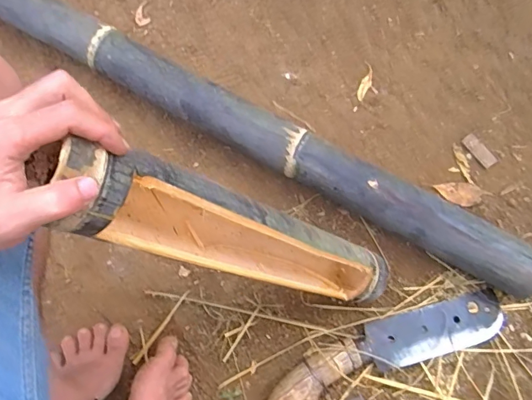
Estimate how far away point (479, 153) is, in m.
0.773
